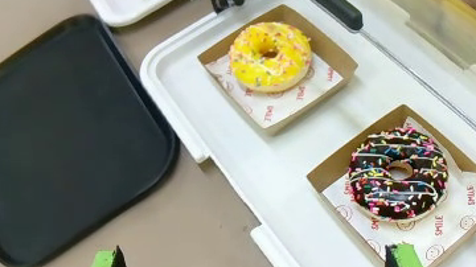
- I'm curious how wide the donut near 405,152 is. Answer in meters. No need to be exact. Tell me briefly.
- Around 0.09 meters across.
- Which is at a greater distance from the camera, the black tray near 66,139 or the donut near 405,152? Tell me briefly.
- Probably the black tray.
